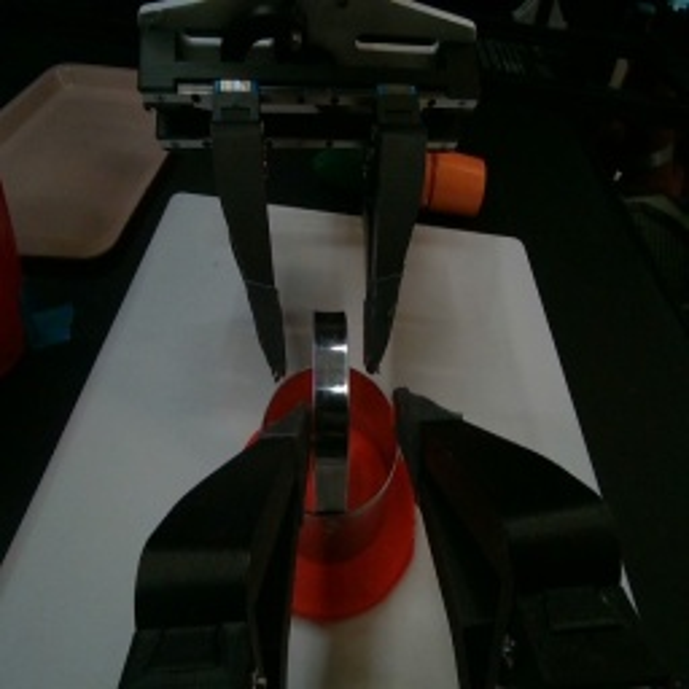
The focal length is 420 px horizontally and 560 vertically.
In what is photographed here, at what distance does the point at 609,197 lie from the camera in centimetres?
38.4

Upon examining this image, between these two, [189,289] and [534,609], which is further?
[189,289]

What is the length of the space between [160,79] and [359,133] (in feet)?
0.272

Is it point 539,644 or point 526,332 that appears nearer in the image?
point 539,644

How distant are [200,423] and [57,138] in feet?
0.904

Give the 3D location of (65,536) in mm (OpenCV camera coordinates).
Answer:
(-124, 64, 185)

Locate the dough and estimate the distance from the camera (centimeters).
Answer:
(348, 590), 17.7 centimeters

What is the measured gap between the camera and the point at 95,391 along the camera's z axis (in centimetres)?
22.7

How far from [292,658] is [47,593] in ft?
0.339

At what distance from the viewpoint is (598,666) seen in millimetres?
63

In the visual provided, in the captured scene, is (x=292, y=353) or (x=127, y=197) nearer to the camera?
(x=292, y=353)

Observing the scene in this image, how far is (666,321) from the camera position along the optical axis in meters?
0.297

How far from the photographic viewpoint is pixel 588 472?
0.224 m

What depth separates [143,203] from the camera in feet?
1.048

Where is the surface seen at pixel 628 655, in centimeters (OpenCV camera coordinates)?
(4.4, 3.6, 6.4)

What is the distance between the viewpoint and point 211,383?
9.30 inches

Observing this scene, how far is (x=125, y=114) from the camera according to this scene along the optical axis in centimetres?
39.2

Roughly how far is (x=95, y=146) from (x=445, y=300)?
0.309 metres

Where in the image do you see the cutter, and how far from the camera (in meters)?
(329,405), 0.132 meters
